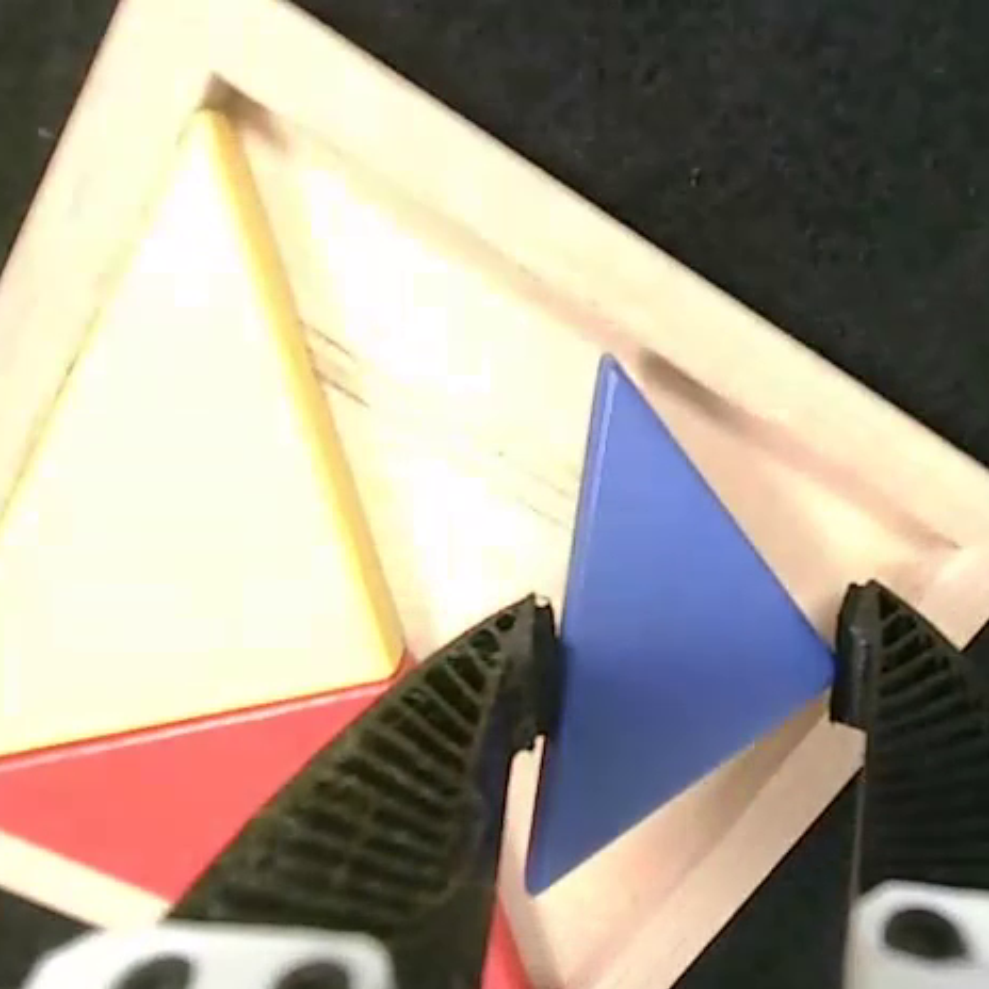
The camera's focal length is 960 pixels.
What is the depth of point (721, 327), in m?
0.119
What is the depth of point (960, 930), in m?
0.077
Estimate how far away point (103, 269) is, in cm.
11.3
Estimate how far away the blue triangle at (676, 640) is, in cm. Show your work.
Physical size ~ 3.4 cm
Endpoints: (562, 625), (830, 662)
Size in pixels = sqrt((830 - 562)**2 + (662 - 625)**2) = 271 px
Depth = focal length * physical size / size in pixels = 960 * 3.4 / 271 = 12.0 cm
